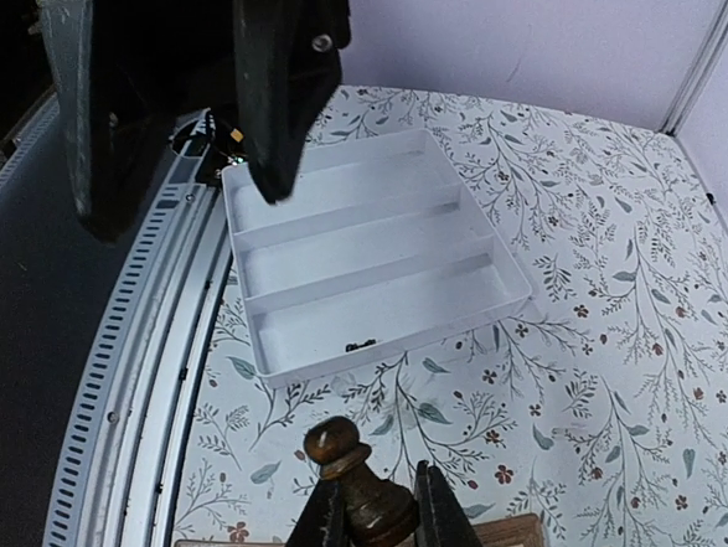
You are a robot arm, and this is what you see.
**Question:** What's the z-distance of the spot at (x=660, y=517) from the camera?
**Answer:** 0.285 m.

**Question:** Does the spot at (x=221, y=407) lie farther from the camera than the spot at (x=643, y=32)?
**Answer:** Nope.

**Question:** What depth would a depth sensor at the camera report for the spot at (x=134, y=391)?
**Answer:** 0.350 m.

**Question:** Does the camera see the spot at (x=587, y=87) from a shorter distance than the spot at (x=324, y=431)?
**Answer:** Nope.

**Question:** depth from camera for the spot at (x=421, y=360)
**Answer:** 0.383 m.

